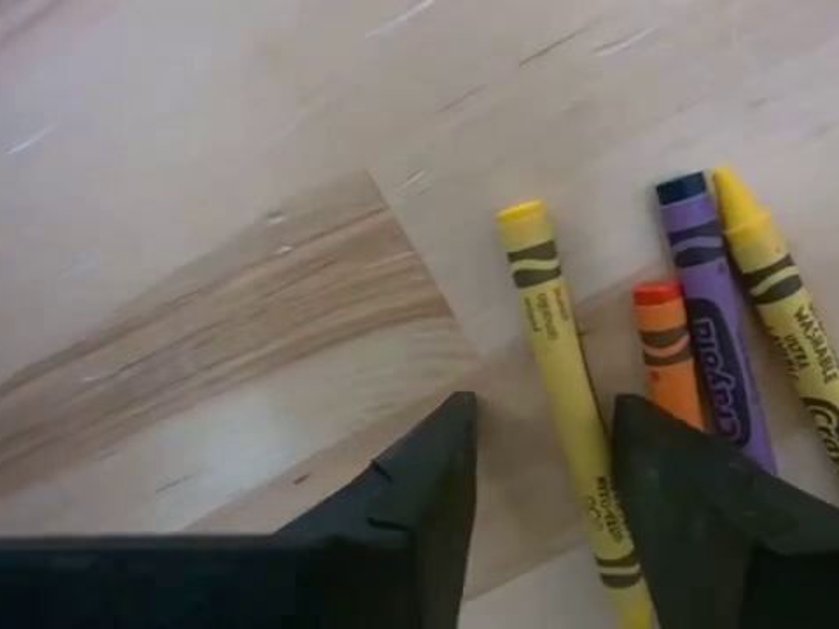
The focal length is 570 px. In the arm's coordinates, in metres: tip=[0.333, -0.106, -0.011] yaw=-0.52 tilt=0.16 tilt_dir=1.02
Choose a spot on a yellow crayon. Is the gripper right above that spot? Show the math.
Yellow crayon: at (560, 376)
Where the gripper would land: (548, 418)
Offset right in the picture ~ 0.001 m
Offset up in the picture ~ 0.011 m
Picture right, in the arm's axes = (cos(yaw), sin(yaw)) = (cos(-0.52), sin(-0.52)) = (0.868, -0.497)
Picture up, in the arm's axes = (-sin(yaw), cos(yaw)) = (0.497, 0.868)
Move = offset right * picture right + offset up * picture up = 0.001 * (0.868, -0.497) + 0.011 * (0.497, 0.868) = (0.006, 0.009) m
New position = tip + move = (0.333, -0.106) + (0.006, 0.009) = (0.339, -0.097) m
Length of the move = sqrt(0.006**2 + 0.009**2) = 0.011 m
Lined up (within 0.02 m)? 0.011 < 0.02, so yes
